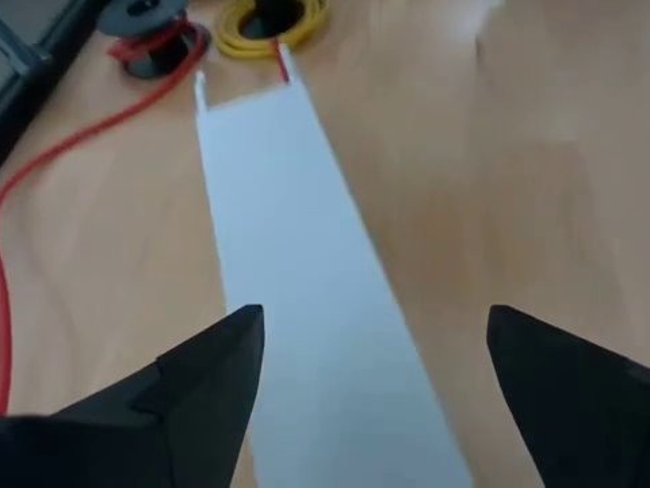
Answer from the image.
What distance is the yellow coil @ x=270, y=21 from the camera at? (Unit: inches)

12.0 inches

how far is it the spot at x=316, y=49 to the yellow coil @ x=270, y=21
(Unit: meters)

0.043 meters

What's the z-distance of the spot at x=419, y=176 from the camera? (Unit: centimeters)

21.6 centimeters

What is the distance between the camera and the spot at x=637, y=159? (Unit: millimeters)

195 millimeters

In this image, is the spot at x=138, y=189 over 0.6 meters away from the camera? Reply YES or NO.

NO

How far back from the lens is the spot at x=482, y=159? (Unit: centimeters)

21.4 centimeters

